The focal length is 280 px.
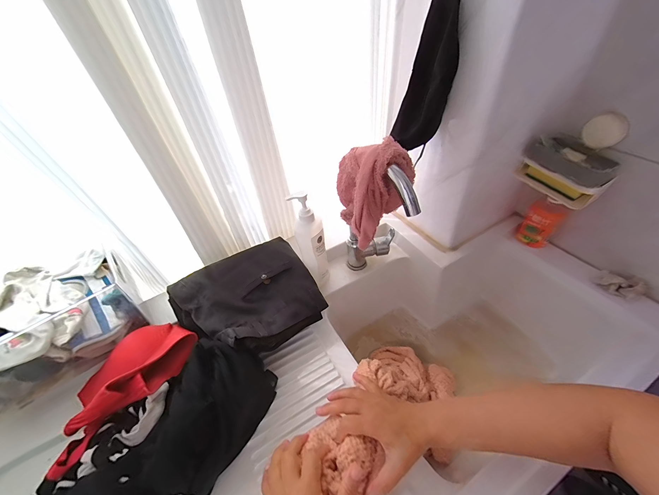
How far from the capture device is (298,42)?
1.988 feet

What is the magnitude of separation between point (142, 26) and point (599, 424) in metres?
0.69

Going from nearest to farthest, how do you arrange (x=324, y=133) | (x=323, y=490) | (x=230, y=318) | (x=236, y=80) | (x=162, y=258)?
1. (x=323, y=490)
2. (x=236, y=80)
3. (x=230, y=318)
4. (x=162, y=258)
5. (x=324, y=133)

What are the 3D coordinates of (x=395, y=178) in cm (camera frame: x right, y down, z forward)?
(10.0, -10.4, 42.0)

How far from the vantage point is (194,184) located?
1.723 feet

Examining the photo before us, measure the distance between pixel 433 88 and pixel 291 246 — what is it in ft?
1.35

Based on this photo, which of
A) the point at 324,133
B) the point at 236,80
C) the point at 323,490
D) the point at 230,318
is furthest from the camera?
the point at 324,133

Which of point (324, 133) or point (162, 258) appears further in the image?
point (324, 133)

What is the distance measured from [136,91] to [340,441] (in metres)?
0.57

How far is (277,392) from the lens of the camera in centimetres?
50.4

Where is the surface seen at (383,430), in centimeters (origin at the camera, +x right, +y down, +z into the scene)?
(7.1, 24.2, 36.8)

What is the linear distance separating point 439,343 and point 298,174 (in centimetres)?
58.9

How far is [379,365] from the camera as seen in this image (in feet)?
1.66

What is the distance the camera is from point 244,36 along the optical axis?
1.343 feet

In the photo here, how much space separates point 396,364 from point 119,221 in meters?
0.64

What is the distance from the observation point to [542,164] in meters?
0.52

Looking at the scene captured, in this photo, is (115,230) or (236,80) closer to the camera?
(236,80)

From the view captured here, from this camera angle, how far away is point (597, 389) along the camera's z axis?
302 mm

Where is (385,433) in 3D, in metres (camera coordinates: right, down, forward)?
(0.073, 0.245, 0.367)

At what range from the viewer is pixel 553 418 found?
0.30 m

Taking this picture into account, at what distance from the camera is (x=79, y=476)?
0.39m

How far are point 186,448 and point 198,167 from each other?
43.8 centimetres

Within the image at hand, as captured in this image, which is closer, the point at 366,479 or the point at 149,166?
the point at 366,479
